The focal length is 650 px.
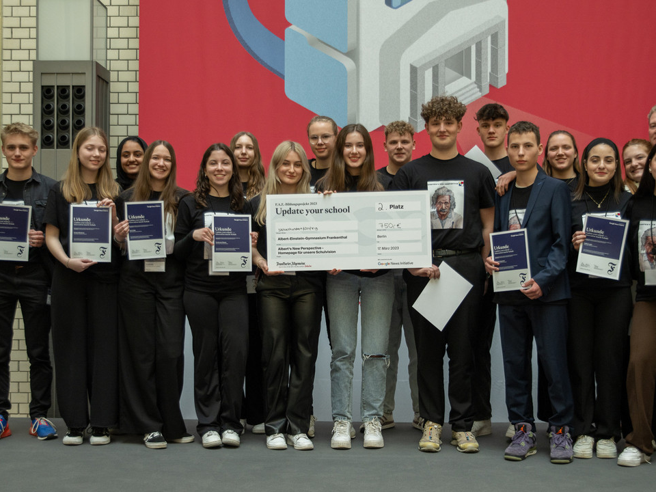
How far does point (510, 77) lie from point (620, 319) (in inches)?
97.0

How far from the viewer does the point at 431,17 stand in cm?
536

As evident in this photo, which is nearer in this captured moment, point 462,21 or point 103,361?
point 103,361

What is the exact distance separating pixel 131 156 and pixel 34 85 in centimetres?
155

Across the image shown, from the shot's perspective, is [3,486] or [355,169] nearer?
[3,486]

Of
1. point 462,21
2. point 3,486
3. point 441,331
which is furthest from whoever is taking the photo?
point 462,21

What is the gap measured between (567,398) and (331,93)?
3045 millimetres

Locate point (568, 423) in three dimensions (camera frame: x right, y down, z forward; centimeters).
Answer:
(137, 101, 364)

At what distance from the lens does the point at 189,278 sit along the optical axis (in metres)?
4.02

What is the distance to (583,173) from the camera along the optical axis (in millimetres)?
3815

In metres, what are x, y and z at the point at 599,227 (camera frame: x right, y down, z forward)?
(1.52, -0.10, 3.58)

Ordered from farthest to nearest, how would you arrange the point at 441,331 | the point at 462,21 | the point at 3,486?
the point at 462,21 > the point at 441,331 > the point at 3,486

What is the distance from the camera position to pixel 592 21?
17.3 ft

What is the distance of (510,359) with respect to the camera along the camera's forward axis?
380 centimetres

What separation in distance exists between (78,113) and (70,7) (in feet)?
2.89

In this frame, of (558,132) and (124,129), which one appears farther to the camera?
(124,129)

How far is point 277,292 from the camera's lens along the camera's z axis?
397cm

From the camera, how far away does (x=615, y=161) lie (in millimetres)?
3695

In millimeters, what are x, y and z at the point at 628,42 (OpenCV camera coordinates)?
(2469, -1677, 5246)

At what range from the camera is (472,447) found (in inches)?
148

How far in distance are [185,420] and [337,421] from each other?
1.59m

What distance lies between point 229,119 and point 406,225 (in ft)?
7.53

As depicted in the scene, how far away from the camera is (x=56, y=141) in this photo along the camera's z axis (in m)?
5.31
